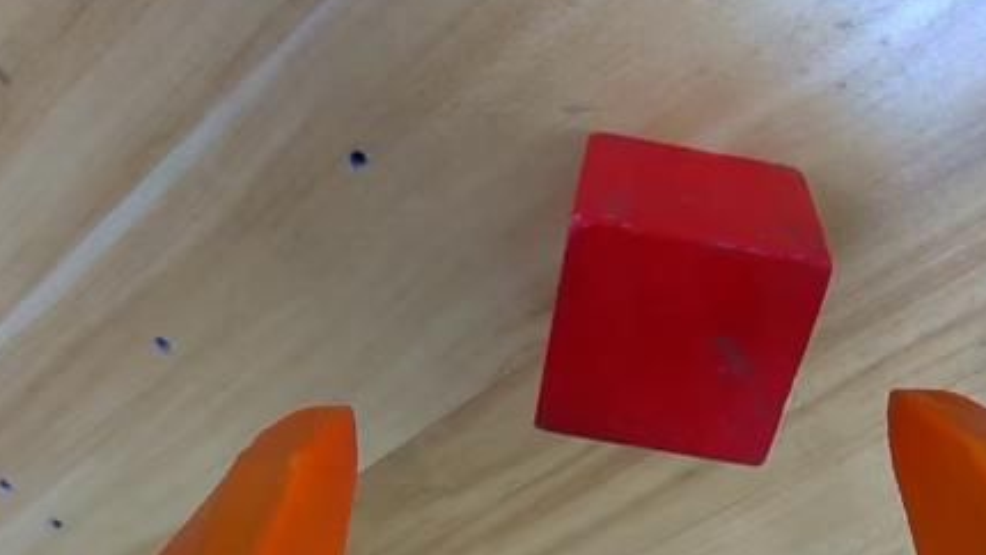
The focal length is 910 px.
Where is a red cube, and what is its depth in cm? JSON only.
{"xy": [686, 294], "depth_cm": 13.7}
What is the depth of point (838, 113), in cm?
16.0
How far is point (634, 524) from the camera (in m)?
0.217
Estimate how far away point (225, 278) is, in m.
0.190
